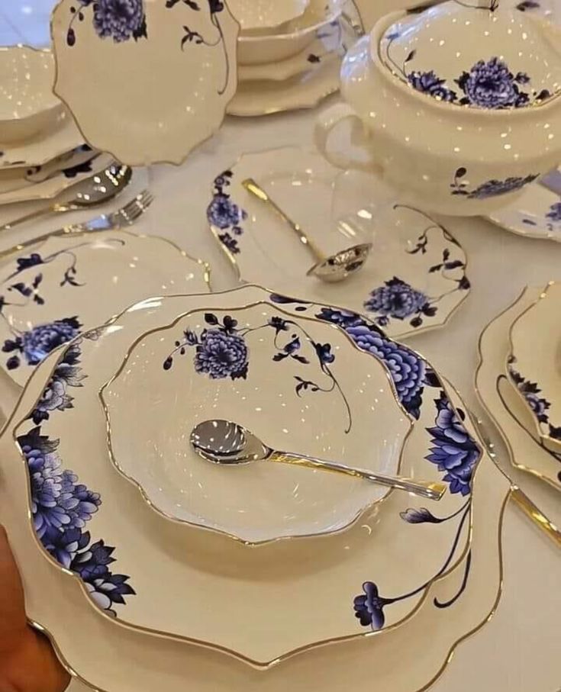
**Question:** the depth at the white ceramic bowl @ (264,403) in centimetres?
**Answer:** 77.0 cm

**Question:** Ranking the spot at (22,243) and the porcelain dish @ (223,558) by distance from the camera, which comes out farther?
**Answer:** the spot at (22,243)

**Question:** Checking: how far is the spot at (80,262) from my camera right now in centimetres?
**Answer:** 92.7 cm

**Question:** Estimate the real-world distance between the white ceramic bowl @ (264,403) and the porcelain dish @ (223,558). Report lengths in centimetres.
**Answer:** 11.6 cm

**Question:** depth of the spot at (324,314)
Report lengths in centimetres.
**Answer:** 79.7 cm

